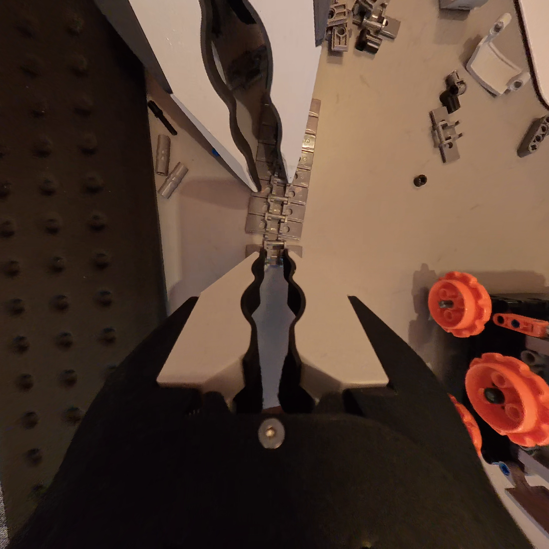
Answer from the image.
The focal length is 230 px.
How much farther off is the surface at column 61, row 355 than the surface at column 293, row 417 in cm? Reply in plain English. Answer: 7.8 cm farther.
Find the depth of the loose end link at pixel column 274, row 249. Use cm. Reply in plain English. Answer: The camera is 15.9 cm from the loose end link at pixel column 274, row 249.
Tell me how far into the scene the surface at column 302, row 166 sits, measured from the camera. Use cm. Reply in plain English. Answer: 15.6 cm, roughly.
between the surface at column 87, row 296 and the surface at column 431, row 264 which is further from camera
Reply in plain English. Answer: It's the surface at column 431, row 264.
